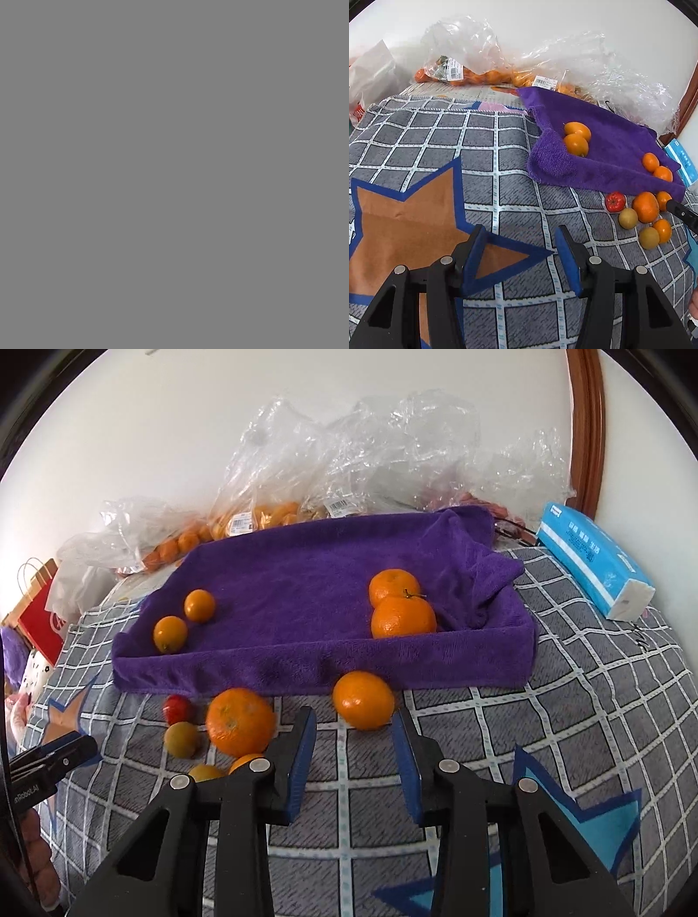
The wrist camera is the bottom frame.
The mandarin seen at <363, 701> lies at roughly 14 cm from the camera.
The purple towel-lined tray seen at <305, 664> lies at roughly 15 cm from the camera.
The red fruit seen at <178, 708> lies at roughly 15 cm from the camera.
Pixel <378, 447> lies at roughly 26 cm from the camera.
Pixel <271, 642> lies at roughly 20 cm from the camera.
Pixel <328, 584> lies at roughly 24 cm from the camera.
